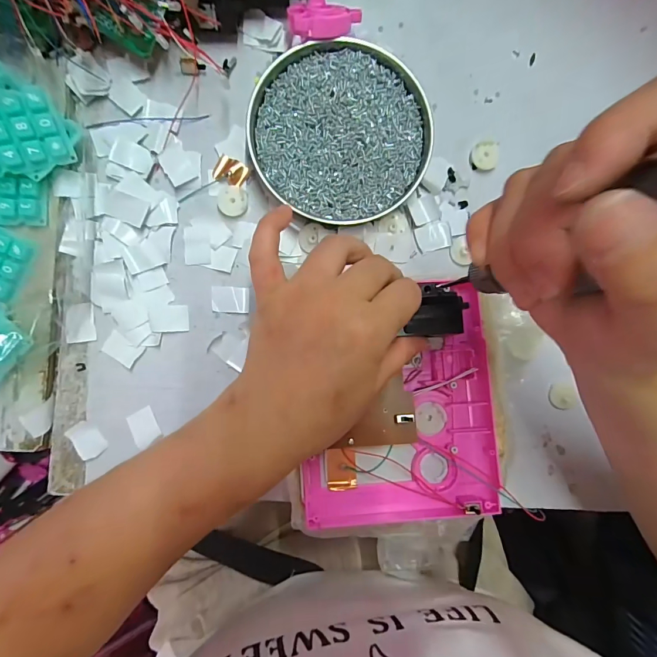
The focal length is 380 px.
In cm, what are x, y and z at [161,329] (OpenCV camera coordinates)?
(-12.9, 0.1, 29.0)

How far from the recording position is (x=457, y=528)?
0.271 m

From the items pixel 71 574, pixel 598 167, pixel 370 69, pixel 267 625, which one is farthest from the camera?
pixel 370 69

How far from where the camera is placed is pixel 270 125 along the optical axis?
28.7 centimetres

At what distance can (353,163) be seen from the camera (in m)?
0.288

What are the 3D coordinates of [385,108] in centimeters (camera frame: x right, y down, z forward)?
(4.4, -16.8, 28.7)

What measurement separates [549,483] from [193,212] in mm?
363

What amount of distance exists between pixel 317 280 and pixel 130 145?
20.2cm

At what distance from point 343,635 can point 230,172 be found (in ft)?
1.021

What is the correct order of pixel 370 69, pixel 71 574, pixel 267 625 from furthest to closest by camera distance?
pixel 370 69 → pixel 267 625 → pixel 71 574

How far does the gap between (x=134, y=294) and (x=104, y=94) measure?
155mm

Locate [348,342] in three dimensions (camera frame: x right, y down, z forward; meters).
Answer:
(0.010, 0.007, 0.184)

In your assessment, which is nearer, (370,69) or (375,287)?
(375,287)

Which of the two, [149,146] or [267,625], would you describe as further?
[149,146]

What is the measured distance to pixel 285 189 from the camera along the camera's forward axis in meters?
0.287

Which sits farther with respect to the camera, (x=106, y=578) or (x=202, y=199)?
(x=202, y=199)

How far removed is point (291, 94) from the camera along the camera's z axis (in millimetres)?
285

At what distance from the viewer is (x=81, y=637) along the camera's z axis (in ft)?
0.661

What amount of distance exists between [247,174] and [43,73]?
16.5 cm

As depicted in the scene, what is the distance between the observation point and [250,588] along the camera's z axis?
0.315 meters

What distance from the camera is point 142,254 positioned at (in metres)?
0.288

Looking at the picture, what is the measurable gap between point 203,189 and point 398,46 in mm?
199

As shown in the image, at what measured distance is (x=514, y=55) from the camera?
0.316 meters
